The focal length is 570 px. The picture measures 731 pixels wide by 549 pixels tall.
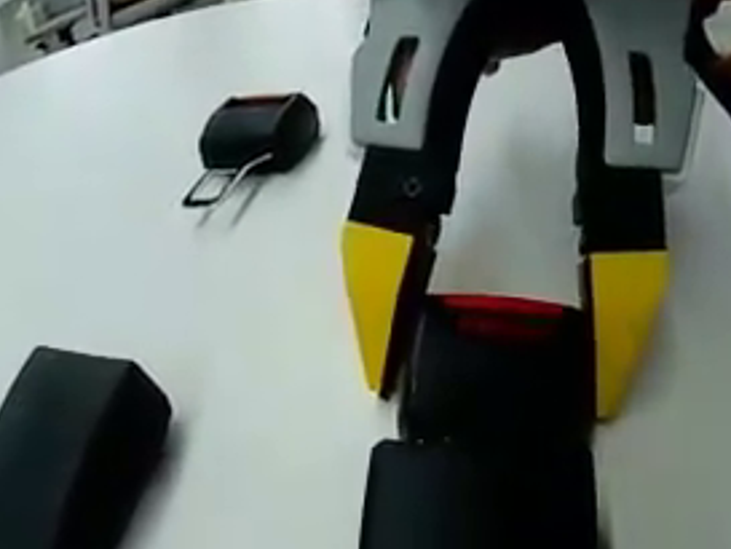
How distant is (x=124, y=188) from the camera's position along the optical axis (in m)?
0.29

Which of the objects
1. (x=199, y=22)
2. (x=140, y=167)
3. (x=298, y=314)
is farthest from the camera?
(x=199, y=22)

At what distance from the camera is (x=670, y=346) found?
0.549 feet

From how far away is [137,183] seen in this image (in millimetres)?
288

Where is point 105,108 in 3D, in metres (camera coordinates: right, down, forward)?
(-0.199, -0.133, 0.393)

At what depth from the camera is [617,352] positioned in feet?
0.46

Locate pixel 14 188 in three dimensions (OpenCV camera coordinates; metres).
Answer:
(-0.231, -0.067, 0.323)

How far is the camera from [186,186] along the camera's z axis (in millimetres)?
276

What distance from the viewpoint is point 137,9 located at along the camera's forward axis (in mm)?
2542

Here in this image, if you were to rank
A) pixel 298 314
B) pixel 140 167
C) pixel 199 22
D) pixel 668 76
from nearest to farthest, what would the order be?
1. pixel 668 76
2. pixel 298 314
3. pixel 140 167
4. pixel 199 22

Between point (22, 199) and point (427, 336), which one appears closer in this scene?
point (427, 336)

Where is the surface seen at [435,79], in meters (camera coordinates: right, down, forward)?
(0.018, -0.055, 0.153)

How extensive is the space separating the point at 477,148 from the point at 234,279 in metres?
0.13

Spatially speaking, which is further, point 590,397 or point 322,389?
point 322,389

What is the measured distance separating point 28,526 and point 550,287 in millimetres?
181

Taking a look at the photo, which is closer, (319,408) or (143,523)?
(143,523)

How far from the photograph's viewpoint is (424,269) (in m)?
0.16

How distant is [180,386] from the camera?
0.588ft

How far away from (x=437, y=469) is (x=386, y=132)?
0.306 feet

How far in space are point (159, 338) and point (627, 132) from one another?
166 mm

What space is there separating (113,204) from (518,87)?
0.24m

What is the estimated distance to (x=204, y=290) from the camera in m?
0.21

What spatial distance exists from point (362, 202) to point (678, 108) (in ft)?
0.30
